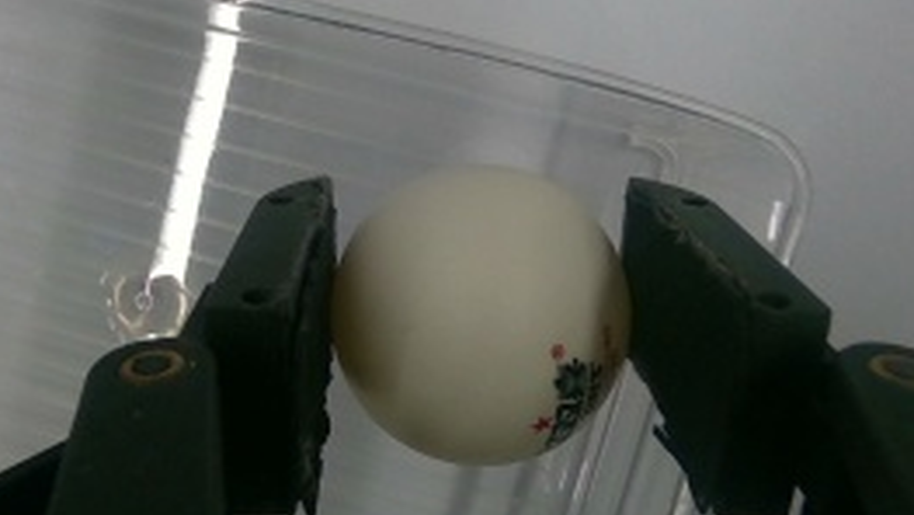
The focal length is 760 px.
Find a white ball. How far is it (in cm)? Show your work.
Location: (477, 311)
Edge pixels: (483, 165), (483, 464)
Span in pixels = 464 - 165 = 299 px
Actual span ≈ 3.3 cm
Depth = focal length × actual span / span in pixels = 760 × 3.3 / 299 = 8.4 cm
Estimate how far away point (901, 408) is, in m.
0.061
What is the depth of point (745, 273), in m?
0.075
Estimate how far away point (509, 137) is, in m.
0.197
